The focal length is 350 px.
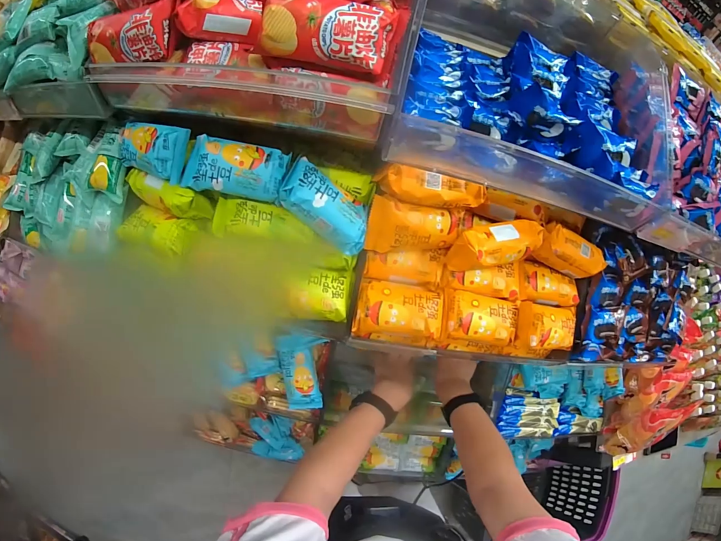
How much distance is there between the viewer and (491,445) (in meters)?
0.369

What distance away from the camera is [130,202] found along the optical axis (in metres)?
0.358

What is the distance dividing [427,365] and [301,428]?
0.288m

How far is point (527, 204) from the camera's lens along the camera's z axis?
1.158 feet

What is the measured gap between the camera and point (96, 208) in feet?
1.045

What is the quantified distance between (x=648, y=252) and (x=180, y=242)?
60.6 cm

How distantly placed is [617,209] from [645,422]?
506 mm

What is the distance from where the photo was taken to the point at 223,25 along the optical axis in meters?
0.211

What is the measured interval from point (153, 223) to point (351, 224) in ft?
0.723

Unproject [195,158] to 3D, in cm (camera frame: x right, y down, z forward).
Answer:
(-16.8, -10.9, 30.7)

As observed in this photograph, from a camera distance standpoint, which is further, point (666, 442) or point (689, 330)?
point (666, 442)

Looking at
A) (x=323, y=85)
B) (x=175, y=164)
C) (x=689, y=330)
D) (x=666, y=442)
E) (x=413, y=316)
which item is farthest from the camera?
(x=666, y=442)

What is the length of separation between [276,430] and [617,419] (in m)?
0.723

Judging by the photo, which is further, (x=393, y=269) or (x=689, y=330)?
(x=689, y=330)

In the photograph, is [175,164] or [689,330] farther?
[689,330]

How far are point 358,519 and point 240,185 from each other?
442 millimetres

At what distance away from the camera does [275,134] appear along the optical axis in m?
0.363

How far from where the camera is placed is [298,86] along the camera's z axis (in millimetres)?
229

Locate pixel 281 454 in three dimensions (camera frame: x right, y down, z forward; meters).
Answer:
(-0.164, 0.366, 0.608)

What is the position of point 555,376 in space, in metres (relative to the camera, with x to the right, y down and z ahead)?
(0.350, 0.200, 0.536)

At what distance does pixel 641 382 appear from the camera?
20.56 inches

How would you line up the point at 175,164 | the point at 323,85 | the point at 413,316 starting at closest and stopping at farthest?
the point at 323,85 < the point at 175,164 < the point at 413,316

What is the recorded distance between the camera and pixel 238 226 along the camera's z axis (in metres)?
0.329
